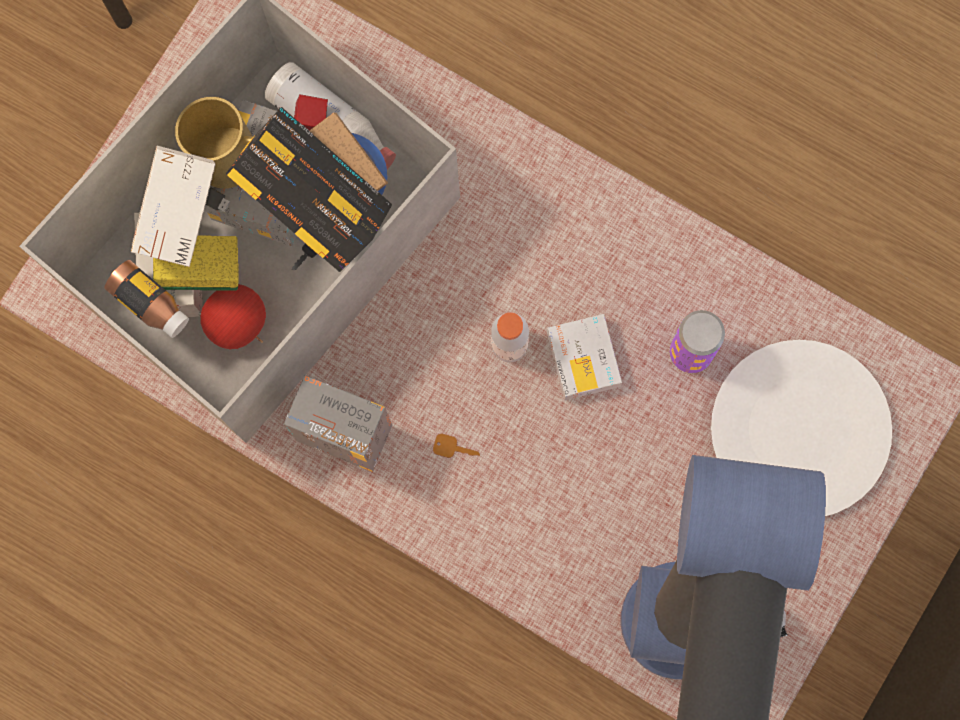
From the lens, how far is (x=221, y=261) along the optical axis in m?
2.308

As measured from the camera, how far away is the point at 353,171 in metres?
2.216

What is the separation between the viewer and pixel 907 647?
291.9cm

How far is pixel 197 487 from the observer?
3005mm

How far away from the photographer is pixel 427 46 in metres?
3.120

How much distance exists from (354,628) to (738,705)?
1340 mm

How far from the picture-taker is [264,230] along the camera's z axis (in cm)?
236.6

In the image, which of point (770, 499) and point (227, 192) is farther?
point (227, 192)

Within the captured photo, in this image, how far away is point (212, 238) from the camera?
2.324 metres

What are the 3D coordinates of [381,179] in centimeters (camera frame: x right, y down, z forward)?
(-11.2, -20.5, 222.8)

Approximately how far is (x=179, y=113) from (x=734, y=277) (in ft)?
2.288

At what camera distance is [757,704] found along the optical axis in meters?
1.703

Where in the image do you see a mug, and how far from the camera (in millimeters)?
(213, 135), 2354 millimeters

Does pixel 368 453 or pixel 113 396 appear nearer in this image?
pixel 368 453

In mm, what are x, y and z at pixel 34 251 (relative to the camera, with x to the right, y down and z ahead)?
(-506, -123, 2227)

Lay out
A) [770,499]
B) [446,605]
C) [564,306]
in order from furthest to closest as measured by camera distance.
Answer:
[446,605], [564,306], [770,499]

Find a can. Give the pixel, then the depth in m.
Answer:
(697, 341), 2.249 m

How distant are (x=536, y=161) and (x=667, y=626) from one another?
24.66 inches

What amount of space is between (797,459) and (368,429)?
527 millimetres
